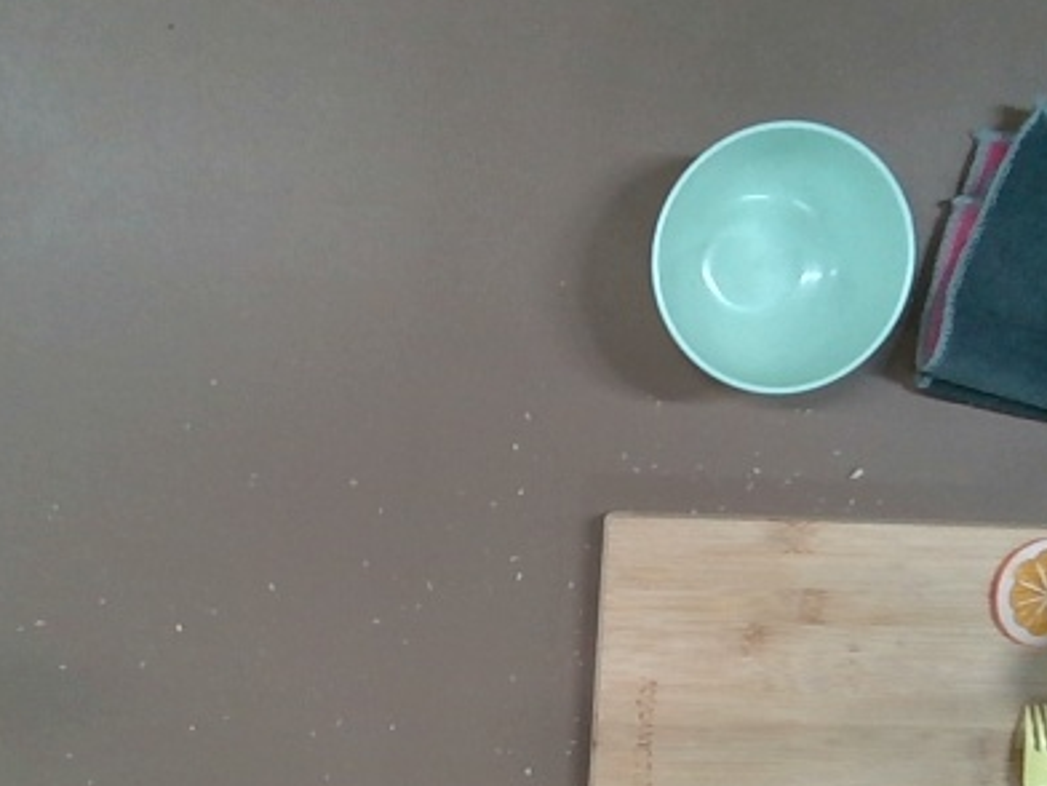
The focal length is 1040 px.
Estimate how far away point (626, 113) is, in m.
0.501
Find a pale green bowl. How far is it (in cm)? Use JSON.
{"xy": [786, 228], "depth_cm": 49.6}
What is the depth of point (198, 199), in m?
0.507
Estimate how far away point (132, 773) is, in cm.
56.8
